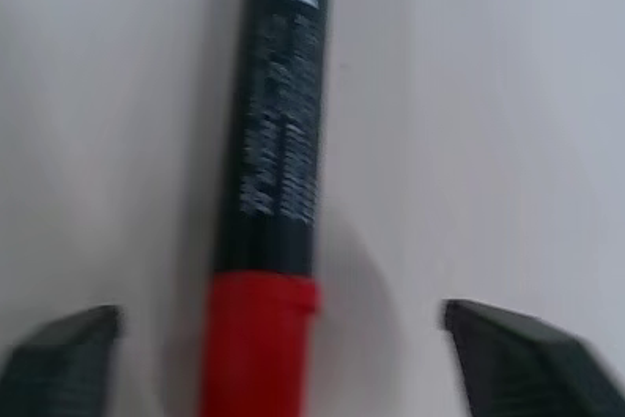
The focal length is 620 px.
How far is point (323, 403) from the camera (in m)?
0.11
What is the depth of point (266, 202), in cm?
10.0
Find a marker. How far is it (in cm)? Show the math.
Location: (262, 296)
Edges: (222, 185), (317, 197)
Span in the image = √((317 − 222)² + (197 − 185)²) = 96 px
True span ≈ 1.6 cm
Depth = focal length × true span ÷ span in the image = 620 × 1.6 ÷ 96 = 10.3 cm
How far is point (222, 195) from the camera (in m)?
0.10
